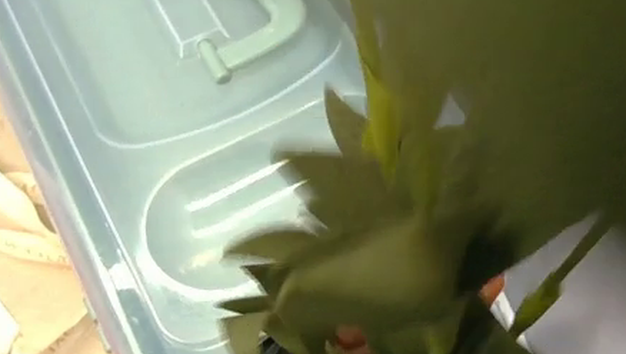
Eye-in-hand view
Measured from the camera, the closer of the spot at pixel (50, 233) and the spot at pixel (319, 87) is the spot at pixel (319, 87).
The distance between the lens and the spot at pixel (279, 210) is 28 centimetres.
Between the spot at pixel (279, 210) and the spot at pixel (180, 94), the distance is 8 centimetres.
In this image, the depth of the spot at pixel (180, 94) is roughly 31 centimetres.
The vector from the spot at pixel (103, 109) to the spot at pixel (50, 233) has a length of 22 centimetres.
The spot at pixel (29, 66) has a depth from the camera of 32 centimetres.
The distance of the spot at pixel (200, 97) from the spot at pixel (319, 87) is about 6 centimetres.
